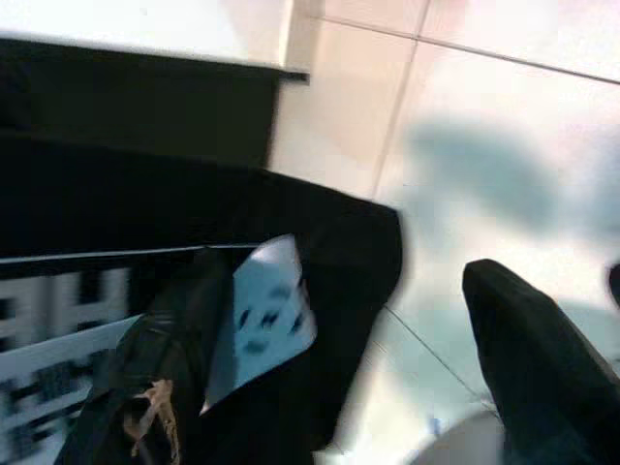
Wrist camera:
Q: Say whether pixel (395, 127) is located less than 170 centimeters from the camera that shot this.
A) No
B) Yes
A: B)
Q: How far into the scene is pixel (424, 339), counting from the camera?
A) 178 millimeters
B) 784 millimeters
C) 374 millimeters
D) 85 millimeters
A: B)
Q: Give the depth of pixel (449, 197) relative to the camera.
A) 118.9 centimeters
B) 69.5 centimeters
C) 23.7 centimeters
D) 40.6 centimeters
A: B)
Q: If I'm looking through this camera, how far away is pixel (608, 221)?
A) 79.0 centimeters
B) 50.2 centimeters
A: B)
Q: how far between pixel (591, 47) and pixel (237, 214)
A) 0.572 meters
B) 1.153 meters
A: A)
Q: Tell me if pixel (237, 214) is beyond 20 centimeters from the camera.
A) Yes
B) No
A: B)
